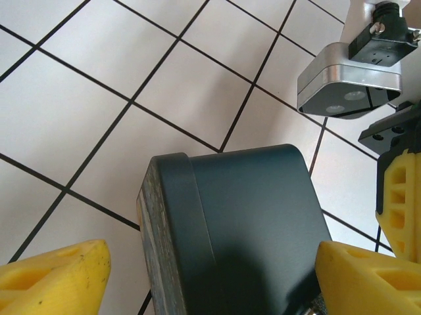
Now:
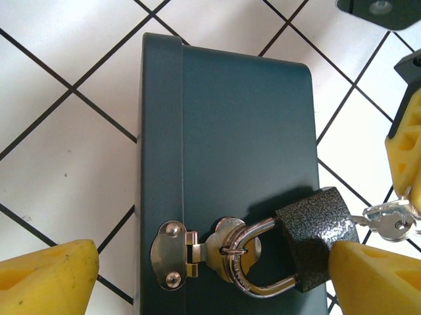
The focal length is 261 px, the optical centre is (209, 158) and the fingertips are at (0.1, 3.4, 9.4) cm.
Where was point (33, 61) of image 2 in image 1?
[22, 170]
